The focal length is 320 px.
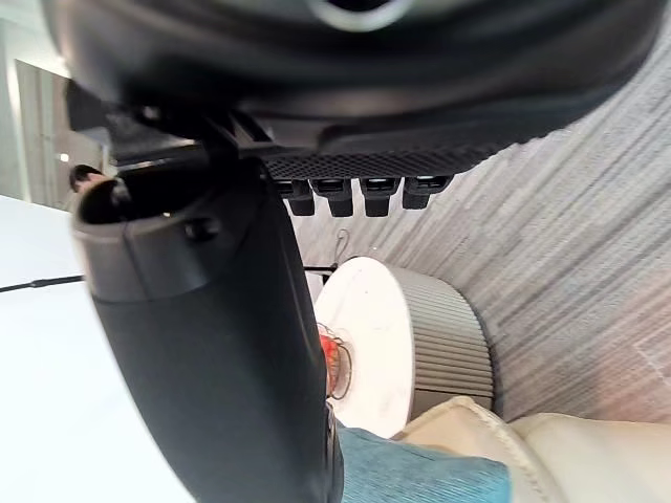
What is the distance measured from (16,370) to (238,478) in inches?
47.82

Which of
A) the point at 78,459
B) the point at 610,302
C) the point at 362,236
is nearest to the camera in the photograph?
the point at 610,302

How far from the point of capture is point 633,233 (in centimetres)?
57.4

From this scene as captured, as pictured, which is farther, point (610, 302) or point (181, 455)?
point (610, 302)

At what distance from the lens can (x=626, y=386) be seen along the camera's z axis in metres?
0.527

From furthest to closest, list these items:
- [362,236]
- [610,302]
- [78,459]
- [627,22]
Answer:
1. [362,236]
2. [78,459]
3. [610,302]
4. [627,22]

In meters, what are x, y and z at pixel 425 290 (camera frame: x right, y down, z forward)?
(0.203, 0.086, 0.783)

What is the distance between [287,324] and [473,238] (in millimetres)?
915

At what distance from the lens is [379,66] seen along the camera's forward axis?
4.4 centimetres

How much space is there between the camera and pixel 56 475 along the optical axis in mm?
741

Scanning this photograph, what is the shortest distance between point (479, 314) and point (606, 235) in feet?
1.038

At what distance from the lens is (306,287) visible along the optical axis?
0.249 ft

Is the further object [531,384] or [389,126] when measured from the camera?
[531,384]

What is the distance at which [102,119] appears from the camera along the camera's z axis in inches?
1.69

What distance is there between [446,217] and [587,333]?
0.512 metres

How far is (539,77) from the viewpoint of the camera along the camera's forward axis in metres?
0.045

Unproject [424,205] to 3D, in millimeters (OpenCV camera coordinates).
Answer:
(32, -20, 126)

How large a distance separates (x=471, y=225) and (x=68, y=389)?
1227mm

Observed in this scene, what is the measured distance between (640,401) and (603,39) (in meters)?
0.693

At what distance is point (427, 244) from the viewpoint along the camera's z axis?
1.055 m

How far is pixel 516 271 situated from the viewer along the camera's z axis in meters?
0.753

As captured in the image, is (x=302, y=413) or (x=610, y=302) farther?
(x=610, y=302)

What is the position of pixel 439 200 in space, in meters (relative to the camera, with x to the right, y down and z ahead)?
(0.324, -0.186, 1.060)
